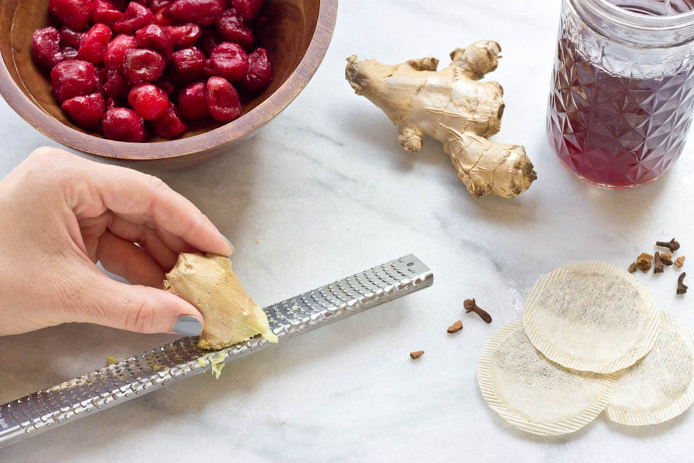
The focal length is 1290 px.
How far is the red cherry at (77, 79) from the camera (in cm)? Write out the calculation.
Edges: (50, 82), (99, 82)
True size ≈ 2.3 cm
Size in pixels = 99 - 50 = 49 px
Depth = focal length × true size / size in pixels = 1290 × 2.3 / 49 = 60.6 cm
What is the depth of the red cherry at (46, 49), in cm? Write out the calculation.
Edges: (48, 27), (47, 71)
True size ≈ 2.2 cm
Size in pixels = √((48 - 47)² + (71 - 27)²) = 44 px
Depth = focal length × true size / size in pixels = 1290 × 2.2 / 44 = 64.5 cm
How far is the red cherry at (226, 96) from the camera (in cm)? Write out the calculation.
Edges: (222, 77), (222, 122)
True size ≈ 2.2 cm
Size in pixels = 122 - 77 = 45 px
Depth = focal length × true size / size in pixels = 1290 × 2.2 / 45 = 63.1 cm
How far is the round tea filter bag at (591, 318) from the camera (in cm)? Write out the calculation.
Edges: (521, 316), (661, 316)
True size ≈ 6.8 cm
Size in pixels = 661 - 521 = 140 px
Depth = focal length × true size / size in pixels = 1290 × 6.8 / 140 = 62.7 cm
